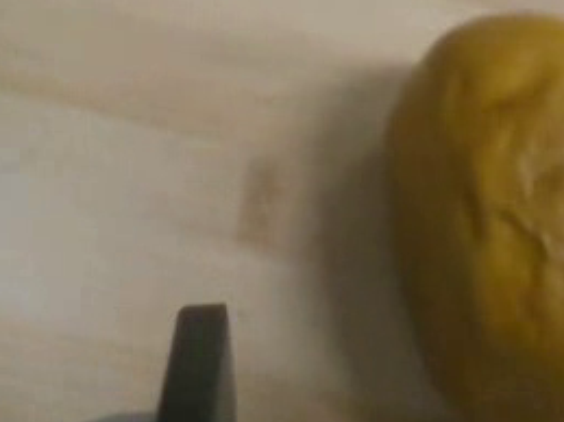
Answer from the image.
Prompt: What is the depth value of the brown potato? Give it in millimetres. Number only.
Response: 245

